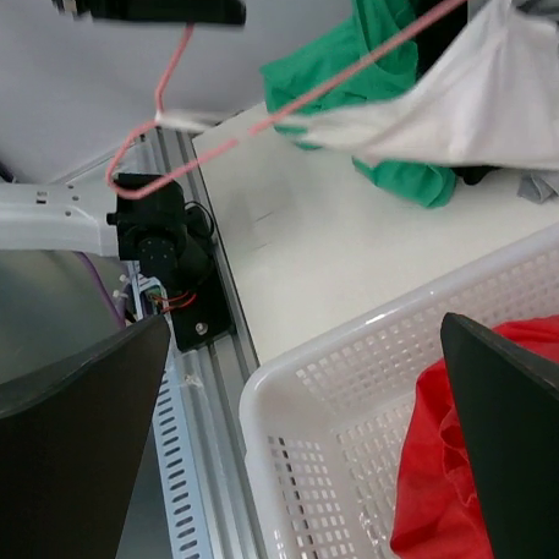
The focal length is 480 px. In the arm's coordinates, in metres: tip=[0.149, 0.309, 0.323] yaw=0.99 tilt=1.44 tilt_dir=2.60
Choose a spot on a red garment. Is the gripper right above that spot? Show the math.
Red garment: at (437, 525)
Where the gripper would land: (416, 472)
Offset right in the image ≈ 0.013 m
Offset up in the image ≈ -0.039 m
Image right, in the arm's axes = (cos(yaw), sin(yaw)) = (cos(0.99), sin(0.99)) = (0.549, 0.836)
Image up, in the arm's axes = (-sin(yaw), cos(yaw)) = (-0.836, 0.549)
Move = offset right × image right + offset up × image up = 0.013 × (0.549, 0.836) + (-0.039) × (-0.836, 0.549) = (0.040, -0.011) m
Goal = tip + move = (0.149, 0.309) + (0.040, -0.011) = (0.189, 0.298) m
Distance to move = √(0.040² + (-0.011)²) = 0.041 m
Lined up (within 0.02 m)? 0.041 ≥ 0.02, so no
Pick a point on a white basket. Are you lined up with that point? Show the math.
White basket: at (325, 411)
Where the gripper would land: (416, 472)
Offset right in the image ≈ -0.072 m
Offset up in the image ≈ 0.053 m
Image right, in the arm's axes = (cos(yaw), sin(yaw)) = (cos(0.99), sin(0.99)) = (0.549, 0.836)
Image up, in the arm's axes = (-sin(yaw), cos(yaw)) = (-0.836, 0.549)
Move = offset right × image right + offset up × image up = -0.072 × (0.549, 0.836) + 0.053 × (-0.836, 0.549) = (-0.084, -0.031) m
Goal = tip + move = (0.149, 0.309) + (-0.084, -0.031) = (0.065, 0.278) m
Distance to move = √((-0.084)² + (-0.031)²) = 0.090 m
Lined up (within 0.02 m)? 0.090 ≥ 0.02, so no
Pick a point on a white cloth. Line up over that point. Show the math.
White cloth: at (497, 103)
Where the gripper would land: (416, 472)
Offset right in the image ≈ 0.113 m
Offset up in the image ≈ 0.265 m
Image right, in the arm's axes = (cos(yaw), sin(yaw)) = (cos(0.99), sin(0.99)) = (0.549, 0.836)
Image up, in the arm's axes = (-sin(yaw), cos(yaw)) = (-0.836, 0.549)
Move = offset right × image right + offset up × image up = 0.113 × (0.549, 0.836) + 0.265 × (-0.836, 0.549) = (-0.160, 0.240) m
Goal = tip + move = (0.149, 0.309) + (-0.160, 0.240) = (-0.011, 0.549) m
Distance to move = √((-0.160)² + 0.240²) = 0.288 m
Lined up to begin with (within 0.02 m)? 0.288 ≥ 0.02, so no
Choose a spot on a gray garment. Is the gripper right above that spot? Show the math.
Gray garment: at (541, 185)
Where the gripper would land: (416, 472)
Offset right in the image ≈ 0.157 m
Offset up in the image ≈ 0.262 m
Image right, in the arm's axes = (cos(yaw), sin(yaw)) = (cos(0.99), sin(0.99)) = (0.549, 0.836)
Image up, in the arm's axes = (-sin(yaw), cos(yaw)) = (-0.836, 0.549)
Move = offset right × image right + offset up × image up = 0.157 × (0.549, 0.836) + 0.262 × (-0.836, 0.549) = (-0.133, 0.275) m
Goal = tip + move = (0.149, 0.309) + (-0.133, 0.275) = (0.016, 0.584) m
Distance to move = √((-0.133)² + 0.275²) = 0.305 m
Lined up (within 0.02 m)? 0.305 ≥ 0.02, so no
